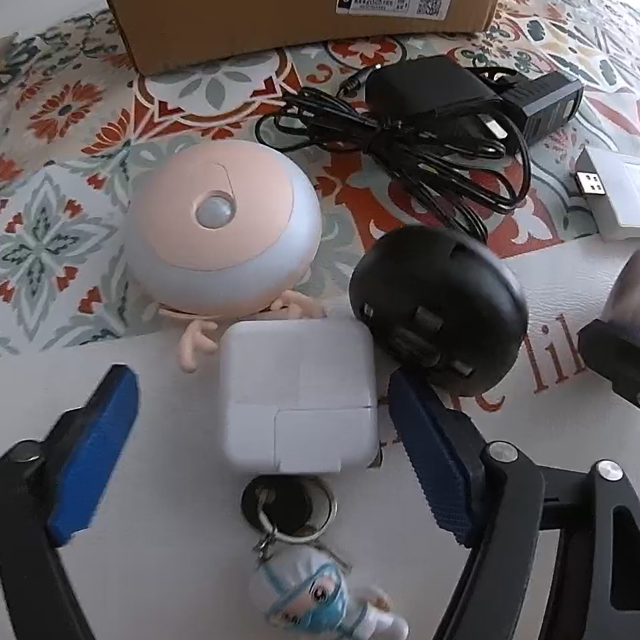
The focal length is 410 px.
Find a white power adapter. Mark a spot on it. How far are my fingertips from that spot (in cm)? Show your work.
Where the fingertips would meet: pixel (261, 371), depth ~ 13.1 cm
White power adapter: pixel (298, 381), depth ~ 10.7 cm
Ahead = object depth - fingertip depth = 10.7 - 13.1 = -2.4 cm
Right of the fingertips ~ 1.0 cm
Down from the fingertips ~ -0.3 cm
Total distance = sqrt(ahead**2 + right**2 + down**2) = sqrt((-2.4)**2 + 1.0**2 + (-0.3)**2) = 2.6 cm
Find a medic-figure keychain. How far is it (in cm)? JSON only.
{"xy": [298, 587], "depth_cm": 8.3}
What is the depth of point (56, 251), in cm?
17.0
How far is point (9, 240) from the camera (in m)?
0.176
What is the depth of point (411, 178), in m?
0.148
